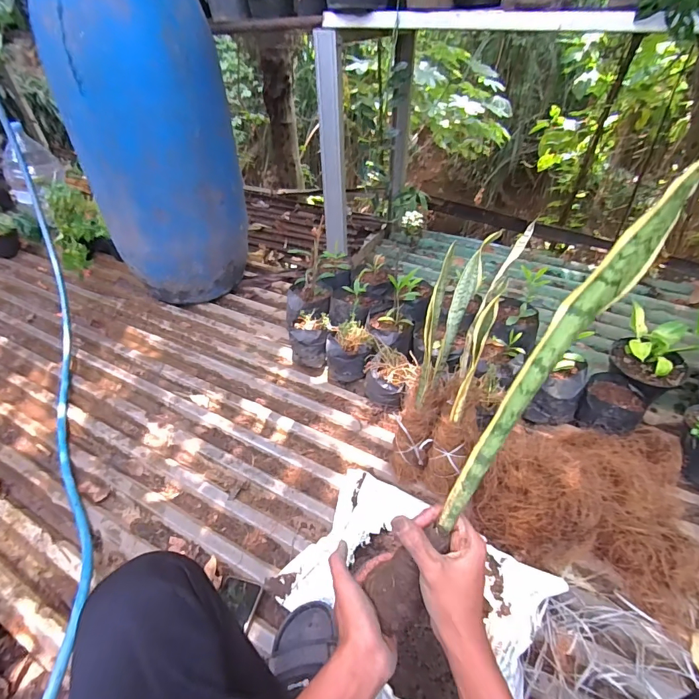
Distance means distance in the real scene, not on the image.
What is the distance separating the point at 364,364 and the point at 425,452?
1.112 feet

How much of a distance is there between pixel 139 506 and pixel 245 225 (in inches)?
37.40

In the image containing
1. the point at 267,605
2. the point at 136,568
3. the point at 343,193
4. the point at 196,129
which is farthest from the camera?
the point at 343,193

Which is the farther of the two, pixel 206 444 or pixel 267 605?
pixel 206 444

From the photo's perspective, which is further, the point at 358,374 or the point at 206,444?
the point at 358,374

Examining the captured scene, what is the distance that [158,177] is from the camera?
46.82 inches

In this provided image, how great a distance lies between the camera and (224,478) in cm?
95.7

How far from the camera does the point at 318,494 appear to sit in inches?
36.26

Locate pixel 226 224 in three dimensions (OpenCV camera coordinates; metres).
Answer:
(-0.408, -0.415, 1.355)

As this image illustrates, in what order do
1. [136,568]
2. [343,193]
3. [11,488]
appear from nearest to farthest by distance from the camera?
[136,568]
[11,488]
[343,193]

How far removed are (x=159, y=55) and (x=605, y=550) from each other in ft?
4.930

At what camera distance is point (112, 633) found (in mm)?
367

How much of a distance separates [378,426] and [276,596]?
0.444 meters

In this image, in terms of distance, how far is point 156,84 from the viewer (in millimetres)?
1068

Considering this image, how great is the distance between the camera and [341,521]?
0.849 m

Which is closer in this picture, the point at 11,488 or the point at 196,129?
the point at 11,488

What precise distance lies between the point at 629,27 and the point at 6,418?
1717 millimetres

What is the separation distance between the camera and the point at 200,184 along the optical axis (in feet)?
4.085

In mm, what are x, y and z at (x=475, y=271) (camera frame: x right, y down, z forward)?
(255, -159, 828)

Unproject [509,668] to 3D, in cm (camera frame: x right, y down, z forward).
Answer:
(24.7, 49.3, 63.2)

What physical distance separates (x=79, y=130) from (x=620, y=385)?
1.543 m

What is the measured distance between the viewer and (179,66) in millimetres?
1073

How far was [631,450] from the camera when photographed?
880 mm
